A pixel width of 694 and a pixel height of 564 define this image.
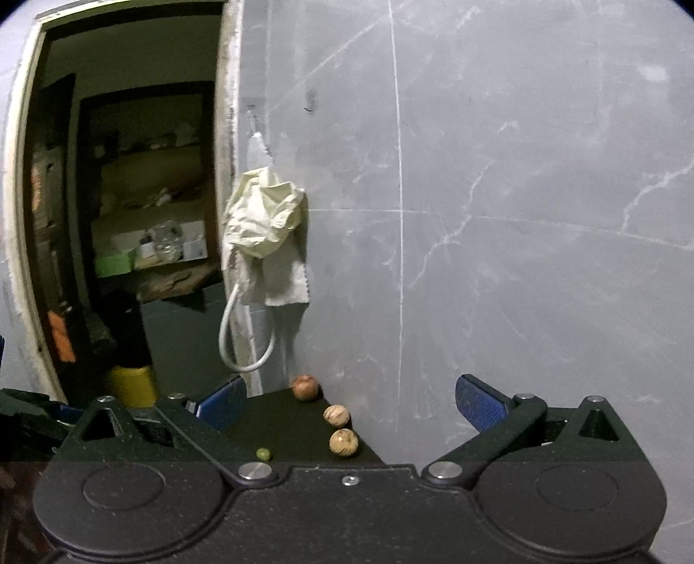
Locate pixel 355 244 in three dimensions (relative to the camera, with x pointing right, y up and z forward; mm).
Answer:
(7, 91, 523)

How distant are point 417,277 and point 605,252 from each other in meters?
0.240

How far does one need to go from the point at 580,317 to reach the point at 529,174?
0.428ft

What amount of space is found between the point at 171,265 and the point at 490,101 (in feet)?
6.925

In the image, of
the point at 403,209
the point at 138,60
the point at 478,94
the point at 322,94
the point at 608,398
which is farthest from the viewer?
the point at 138,60

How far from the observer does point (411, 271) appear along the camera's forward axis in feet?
1.349

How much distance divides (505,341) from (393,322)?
0.194 metres

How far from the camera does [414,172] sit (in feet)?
1.213

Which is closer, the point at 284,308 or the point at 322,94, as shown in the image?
the point at 322,94

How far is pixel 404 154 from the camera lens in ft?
1.245

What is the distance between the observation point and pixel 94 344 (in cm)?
134.1

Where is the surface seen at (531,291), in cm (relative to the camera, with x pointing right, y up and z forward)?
(16.3, 0.8, 26.3)

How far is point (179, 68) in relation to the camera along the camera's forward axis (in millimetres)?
1584

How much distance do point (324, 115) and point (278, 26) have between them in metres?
0.485

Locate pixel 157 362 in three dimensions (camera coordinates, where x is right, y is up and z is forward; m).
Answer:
(-0.827, -0.262, 1.196)

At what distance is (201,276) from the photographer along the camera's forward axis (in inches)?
50.85

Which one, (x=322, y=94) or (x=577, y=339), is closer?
(x=577, y=339)

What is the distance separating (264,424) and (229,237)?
411 mm

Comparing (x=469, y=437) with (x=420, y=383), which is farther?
(x=420, y=383)

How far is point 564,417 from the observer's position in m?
0.076

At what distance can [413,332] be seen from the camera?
42.9 centimetres

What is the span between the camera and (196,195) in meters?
1.910

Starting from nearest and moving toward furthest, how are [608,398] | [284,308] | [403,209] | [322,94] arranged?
[608,398] < [403,209] < [322,94] < [284,308]
